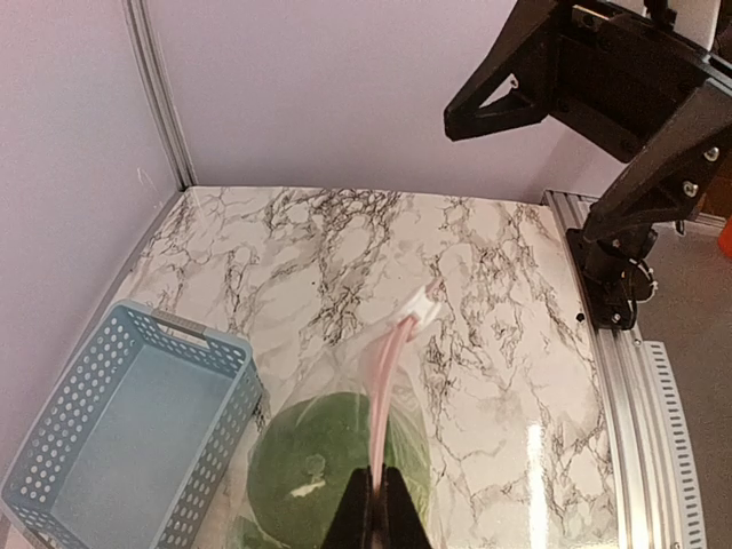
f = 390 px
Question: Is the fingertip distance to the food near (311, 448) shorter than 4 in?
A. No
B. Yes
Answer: B

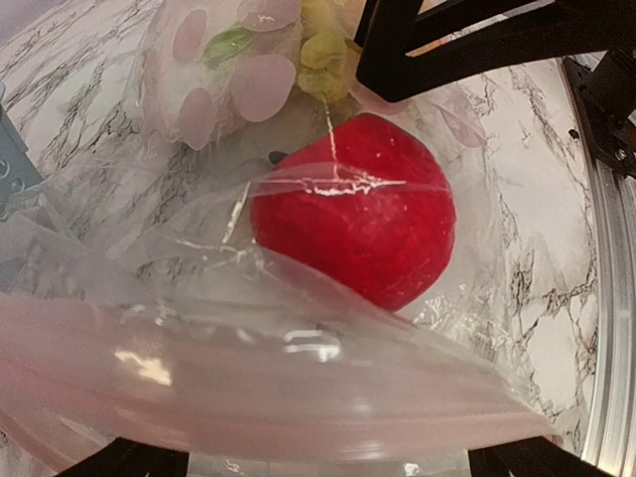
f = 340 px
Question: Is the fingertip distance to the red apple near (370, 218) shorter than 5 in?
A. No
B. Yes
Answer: B

